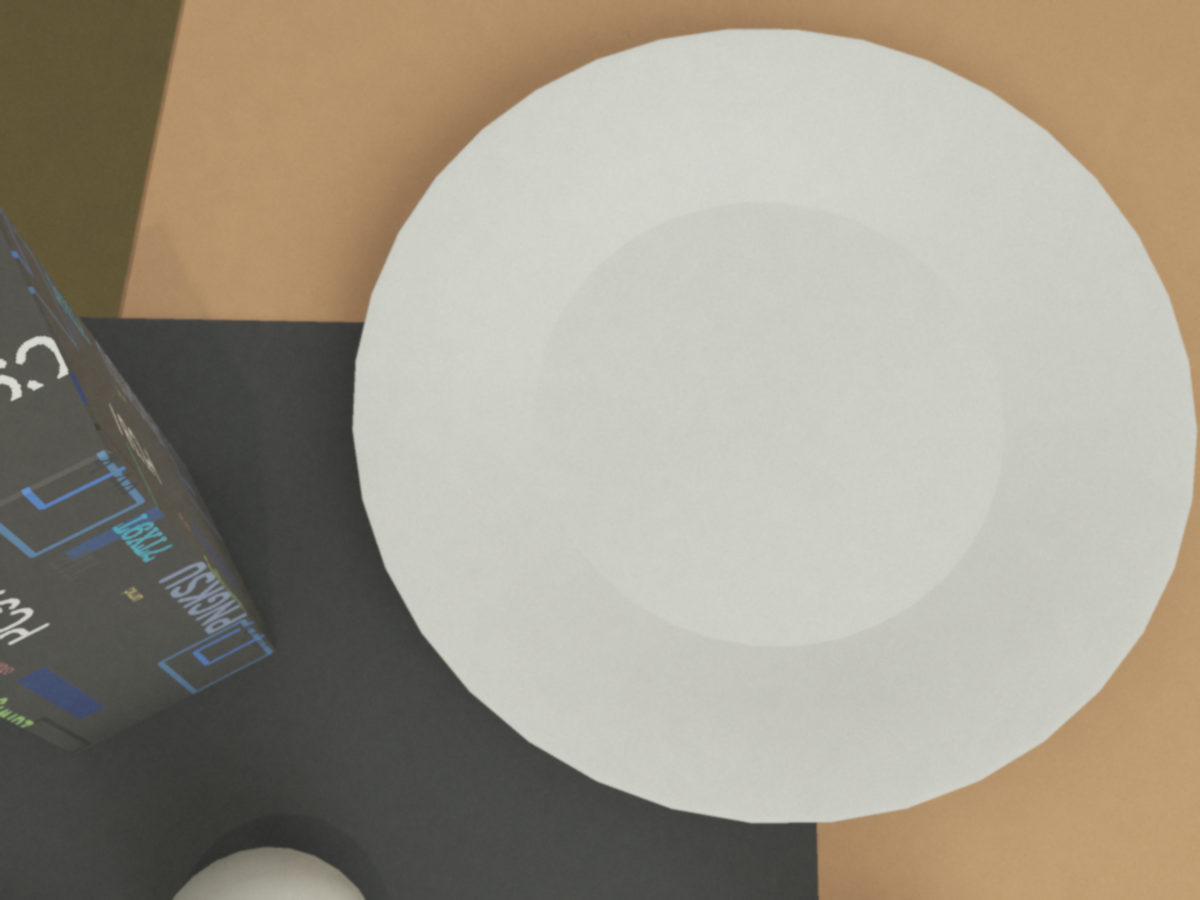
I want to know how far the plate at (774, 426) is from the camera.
Close to 22 inches.

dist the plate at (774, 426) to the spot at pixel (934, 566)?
That's roughly 3 inches.

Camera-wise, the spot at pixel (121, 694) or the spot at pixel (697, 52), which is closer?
It's the spot at pixel (121, 694).

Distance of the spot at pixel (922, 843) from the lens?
21 inches from the camera.

